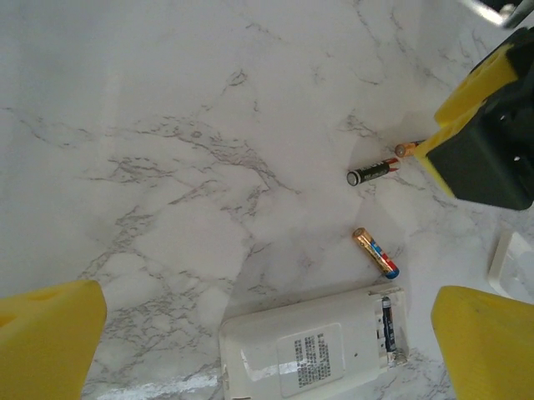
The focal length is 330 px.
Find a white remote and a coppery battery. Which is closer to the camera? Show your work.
White remote: pixel (313, 350), depth ≈ 18.0 cm
Coppery battery: pixel (375, 253), depth ≈ 21.6 cm
Compare the depths: 18.0 < 21.6
Answer: white remote
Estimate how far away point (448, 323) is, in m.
0.087
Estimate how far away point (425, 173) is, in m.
0.255
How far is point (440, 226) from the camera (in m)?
0.258
